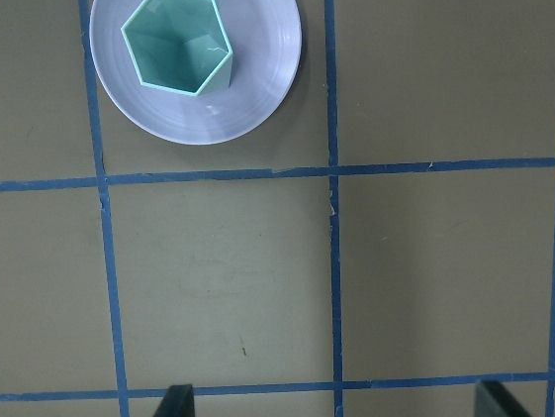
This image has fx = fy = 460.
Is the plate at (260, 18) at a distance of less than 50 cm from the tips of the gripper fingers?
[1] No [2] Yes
2
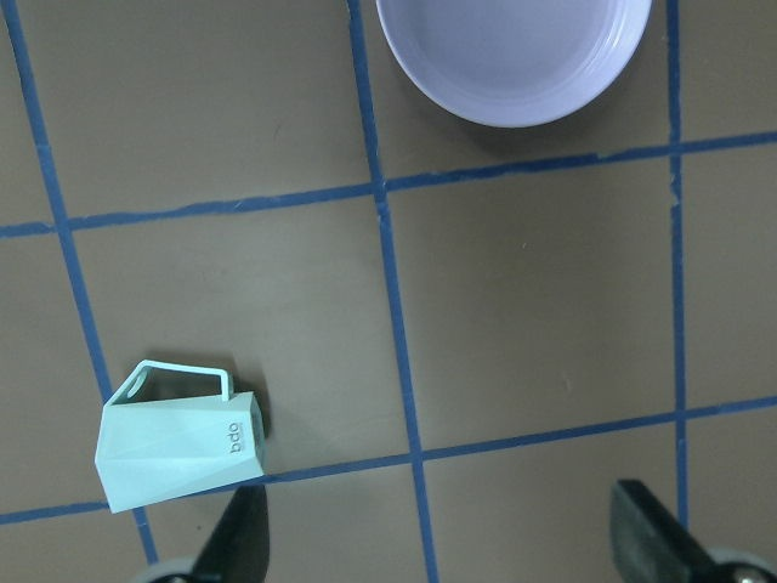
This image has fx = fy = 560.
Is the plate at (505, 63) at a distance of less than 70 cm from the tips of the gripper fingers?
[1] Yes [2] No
1
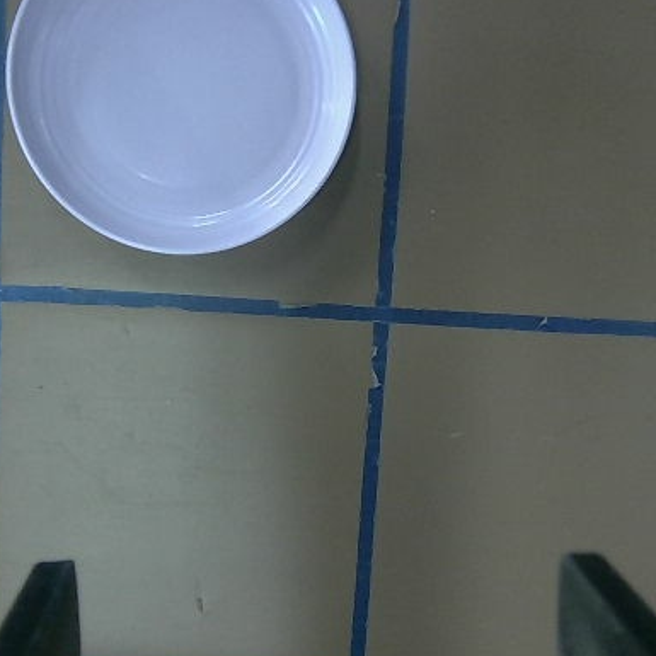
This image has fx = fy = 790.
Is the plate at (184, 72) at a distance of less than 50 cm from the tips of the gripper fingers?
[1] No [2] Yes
2
